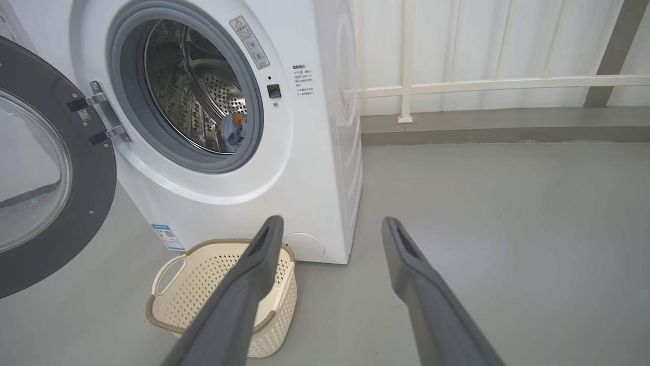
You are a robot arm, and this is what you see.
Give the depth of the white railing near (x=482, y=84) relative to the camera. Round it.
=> 106 cm
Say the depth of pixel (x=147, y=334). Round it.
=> 57 cm
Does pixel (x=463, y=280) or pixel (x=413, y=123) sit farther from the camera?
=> pixel (x=413, y=123)
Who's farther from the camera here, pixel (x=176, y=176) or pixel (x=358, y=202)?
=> pixel (x=358, y=202)
